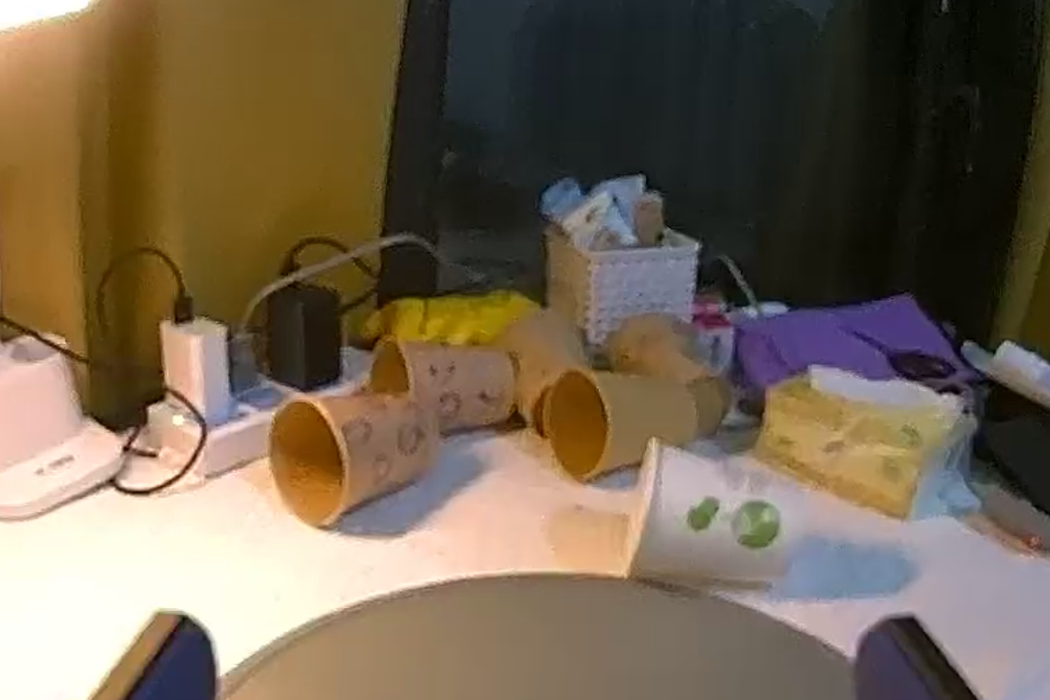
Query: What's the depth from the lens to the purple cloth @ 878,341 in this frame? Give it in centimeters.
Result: 70.8 centimeters
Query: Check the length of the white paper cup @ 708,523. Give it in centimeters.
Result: 8.6 centimeters
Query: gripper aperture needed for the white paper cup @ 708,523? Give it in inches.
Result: 2.4 inches
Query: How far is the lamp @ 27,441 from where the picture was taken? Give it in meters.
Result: 0.479 meters
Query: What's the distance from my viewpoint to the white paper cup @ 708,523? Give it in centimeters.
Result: 41.5 centimeters
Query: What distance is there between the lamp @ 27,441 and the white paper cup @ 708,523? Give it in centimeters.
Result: 41.5 centimeters
